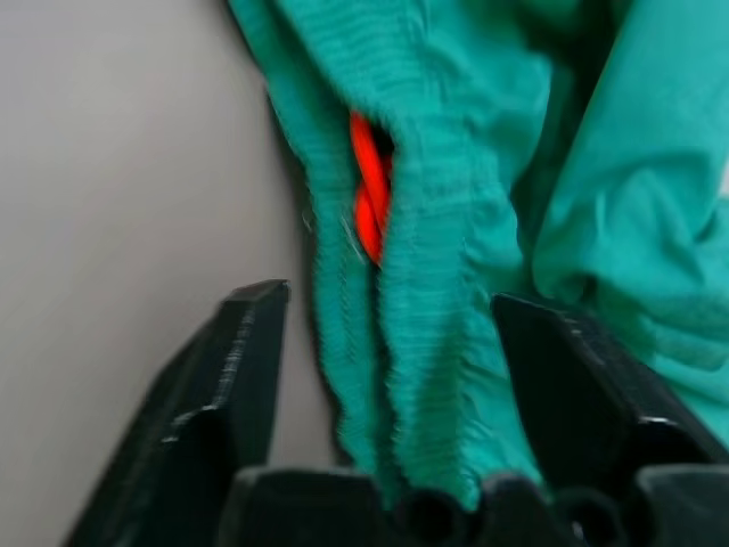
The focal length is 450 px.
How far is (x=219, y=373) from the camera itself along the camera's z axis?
0.065 m

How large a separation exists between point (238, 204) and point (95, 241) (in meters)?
0.030

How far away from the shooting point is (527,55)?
0.112 meters

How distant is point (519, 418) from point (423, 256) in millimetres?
40

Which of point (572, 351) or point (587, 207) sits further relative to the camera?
point (587, 207)

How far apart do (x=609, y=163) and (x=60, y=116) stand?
11.7 centimetres

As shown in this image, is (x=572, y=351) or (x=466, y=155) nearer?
(x=572, y=351)

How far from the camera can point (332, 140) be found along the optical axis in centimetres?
10.3

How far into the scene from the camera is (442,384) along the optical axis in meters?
0.109

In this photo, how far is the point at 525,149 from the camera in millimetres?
112

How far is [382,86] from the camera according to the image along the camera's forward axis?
0.313 ft

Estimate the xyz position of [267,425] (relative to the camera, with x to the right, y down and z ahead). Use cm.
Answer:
(-1.6, 2.7, 7.8)

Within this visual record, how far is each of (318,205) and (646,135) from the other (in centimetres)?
7.6

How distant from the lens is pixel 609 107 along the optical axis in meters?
0.103

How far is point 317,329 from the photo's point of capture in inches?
4.50

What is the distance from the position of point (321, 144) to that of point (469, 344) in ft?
0.198

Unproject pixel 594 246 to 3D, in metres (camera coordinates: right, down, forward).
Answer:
(0.052, -0.005, 0.098)

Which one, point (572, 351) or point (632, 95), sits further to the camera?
point (632, 95)

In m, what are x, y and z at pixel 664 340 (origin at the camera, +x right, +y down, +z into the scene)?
(0.070, 0.016, 0.102)

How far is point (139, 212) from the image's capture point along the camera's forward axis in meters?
0.092

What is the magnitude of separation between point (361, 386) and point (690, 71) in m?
0.104
